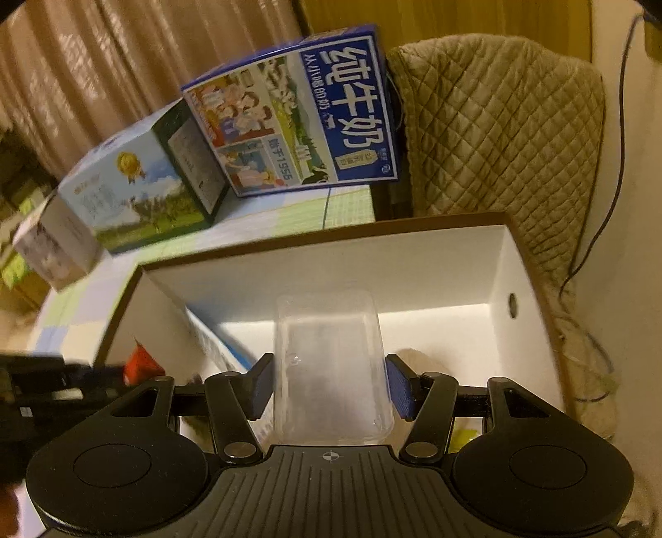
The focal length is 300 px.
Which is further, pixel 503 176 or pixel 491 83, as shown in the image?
pixel 503 176

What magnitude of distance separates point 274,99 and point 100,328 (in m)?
0.447

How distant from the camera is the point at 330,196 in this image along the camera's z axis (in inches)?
17.53

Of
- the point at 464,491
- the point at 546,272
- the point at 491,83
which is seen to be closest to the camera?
the point at 464,491

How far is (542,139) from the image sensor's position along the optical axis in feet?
1.270

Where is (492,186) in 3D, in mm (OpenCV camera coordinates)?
(279, -173, 462)

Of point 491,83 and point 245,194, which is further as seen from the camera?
point 245,194

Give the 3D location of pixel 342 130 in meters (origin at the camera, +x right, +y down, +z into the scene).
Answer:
(0.017, -0.207, 0.373)

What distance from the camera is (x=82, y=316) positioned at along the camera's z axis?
447 mm

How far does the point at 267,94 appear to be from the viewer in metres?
0.342

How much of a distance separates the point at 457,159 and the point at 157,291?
1.478 feet

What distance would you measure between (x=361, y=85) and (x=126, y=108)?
4.564 ft

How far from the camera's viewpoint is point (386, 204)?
47.9 centimetres

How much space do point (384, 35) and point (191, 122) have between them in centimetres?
32.8

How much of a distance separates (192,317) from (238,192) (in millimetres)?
267

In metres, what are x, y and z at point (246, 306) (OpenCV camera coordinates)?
(-0.086, 0.020, 0.312)

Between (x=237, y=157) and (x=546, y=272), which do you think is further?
(x=546, y=272)

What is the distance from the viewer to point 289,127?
38.0cm

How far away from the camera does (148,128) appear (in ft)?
1.094

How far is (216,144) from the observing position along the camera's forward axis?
1.367 feet

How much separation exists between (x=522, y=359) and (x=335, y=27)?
464mm

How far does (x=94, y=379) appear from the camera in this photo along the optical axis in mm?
151

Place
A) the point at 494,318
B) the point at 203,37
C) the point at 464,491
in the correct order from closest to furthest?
the point at 464,491 → the point at 494,318 → the point at 203,37
